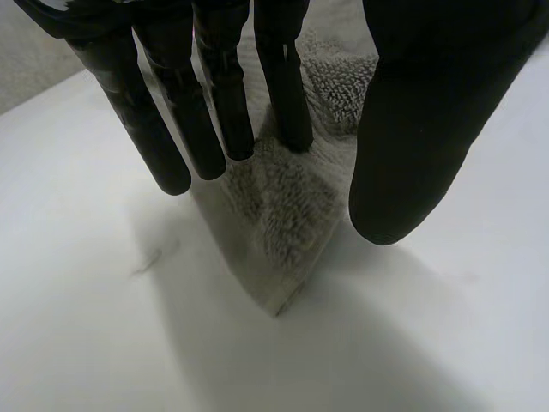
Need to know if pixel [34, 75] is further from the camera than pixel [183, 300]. yes
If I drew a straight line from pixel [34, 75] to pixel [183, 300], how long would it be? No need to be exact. around 61 cm
